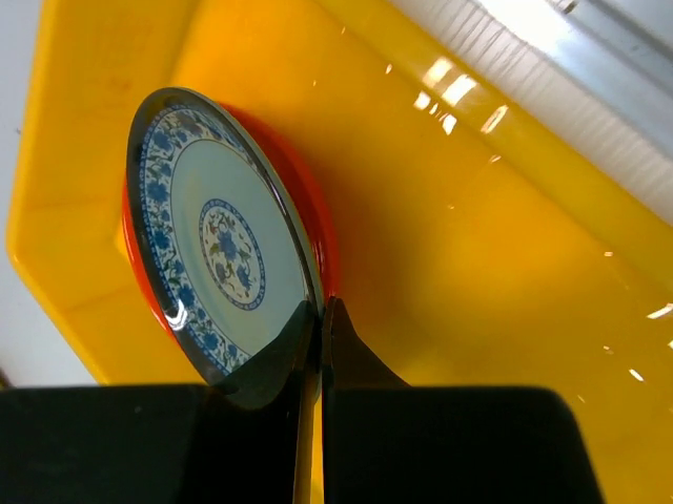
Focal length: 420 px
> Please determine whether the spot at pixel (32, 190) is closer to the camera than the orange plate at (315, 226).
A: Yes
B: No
B
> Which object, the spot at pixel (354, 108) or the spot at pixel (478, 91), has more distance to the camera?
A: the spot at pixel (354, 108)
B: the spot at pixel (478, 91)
A
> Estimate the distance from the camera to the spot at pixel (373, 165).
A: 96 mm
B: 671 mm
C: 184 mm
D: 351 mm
C
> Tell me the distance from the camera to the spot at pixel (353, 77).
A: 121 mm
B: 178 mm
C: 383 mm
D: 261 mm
B
